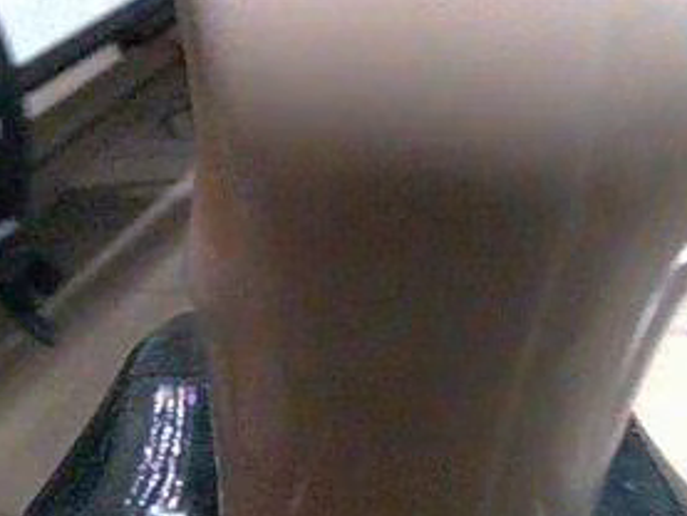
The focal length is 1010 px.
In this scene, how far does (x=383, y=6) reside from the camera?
2.11 inches

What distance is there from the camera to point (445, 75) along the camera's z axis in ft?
0.18

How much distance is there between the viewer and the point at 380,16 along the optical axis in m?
0.05

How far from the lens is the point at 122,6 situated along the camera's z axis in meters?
0.74

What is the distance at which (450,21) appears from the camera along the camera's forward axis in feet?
0.18

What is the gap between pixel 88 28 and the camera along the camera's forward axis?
0.71 metres
